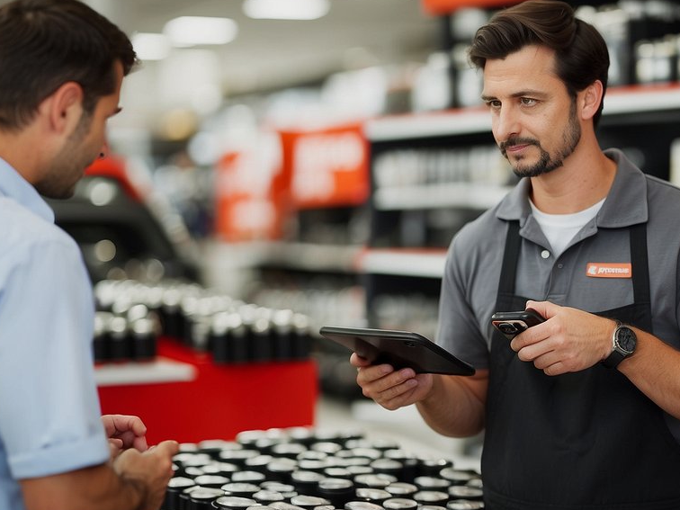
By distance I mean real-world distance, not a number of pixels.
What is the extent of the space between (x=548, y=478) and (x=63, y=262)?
3.47 ft

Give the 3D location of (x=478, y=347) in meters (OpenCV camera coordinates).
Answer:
(0.30, 0.20, 2.32)

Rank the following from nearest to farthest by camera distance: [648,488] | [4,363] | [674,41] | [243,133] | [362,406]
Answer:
[4,363]
[648,488]
[674,41]
[362,406]
[243,133]

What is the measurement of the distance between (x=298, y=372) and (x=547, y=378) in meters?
2.67

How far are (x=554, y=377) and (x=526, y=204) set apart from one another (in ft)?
1.30

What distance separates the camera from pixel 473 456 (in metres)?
4.67

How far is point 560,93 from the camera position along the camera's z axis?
83.7 inches

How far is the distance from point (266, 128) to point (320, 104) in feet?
22.5

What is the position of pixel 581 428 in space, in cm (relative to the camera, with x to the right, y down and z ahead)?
(46, 33, 202)

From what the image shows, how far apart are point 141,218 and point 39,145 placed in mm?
4834

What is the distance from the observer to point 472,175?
226 inches

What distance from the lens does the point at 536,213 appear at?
2.24 meters

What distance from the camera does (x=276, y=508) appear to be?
6.93 feet

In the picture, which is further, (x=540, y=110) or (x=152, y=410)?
(x=152, y=410)

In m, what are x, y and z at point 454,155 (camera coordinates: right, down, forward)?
(0.66, -0.57, 6.01)

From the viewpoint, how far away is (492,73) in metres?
2.17

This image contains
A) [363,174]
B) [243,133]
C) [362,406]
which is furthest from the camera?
[243,133]

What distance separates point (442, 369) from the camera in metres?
2.02

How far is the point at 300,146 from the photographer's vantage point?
9.82 meters

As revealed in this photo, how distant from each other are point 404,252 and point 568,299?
356 cm

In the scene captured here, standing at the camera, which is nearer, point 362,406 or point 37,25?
point 37,25

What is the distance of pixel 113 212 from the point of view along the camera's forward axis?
6195 mm

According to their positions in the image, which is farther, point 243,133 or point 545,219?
point 243,133
